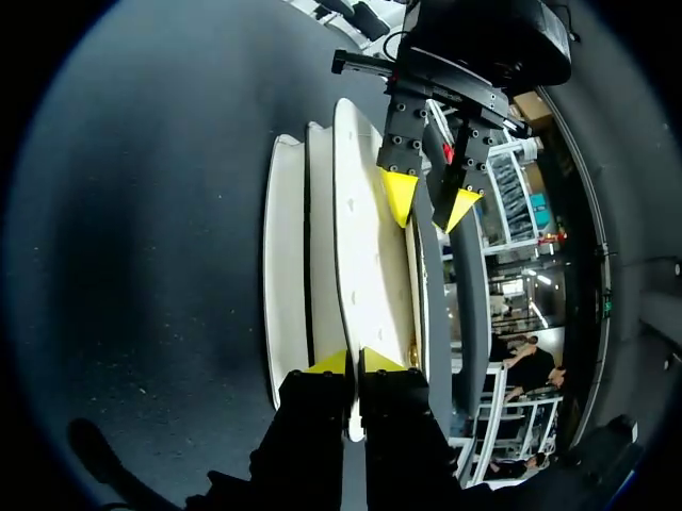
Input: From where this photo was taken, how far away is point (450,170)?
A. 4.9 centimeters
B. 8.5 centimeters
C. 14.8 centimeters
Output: C
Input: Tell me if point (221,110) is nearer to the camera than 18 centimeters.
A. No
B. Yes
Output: B
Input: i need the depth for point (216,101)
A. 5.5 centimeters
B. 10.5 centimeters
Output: B
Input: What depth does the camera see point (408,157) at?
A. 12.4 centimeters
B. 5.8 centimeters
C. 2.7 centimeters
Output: A
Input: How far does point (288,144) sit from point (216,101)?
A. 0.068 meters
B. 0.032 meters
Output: A
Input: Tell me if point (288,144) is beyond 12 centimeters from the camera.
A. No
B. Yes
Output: B
